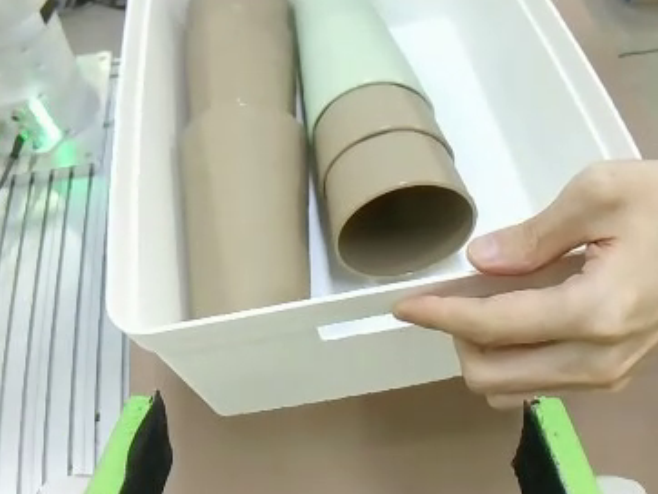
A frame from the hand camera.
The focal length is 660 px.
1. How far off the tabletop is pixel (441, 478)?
0.0 inches
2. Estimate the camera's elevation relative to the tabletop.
20.8 inches
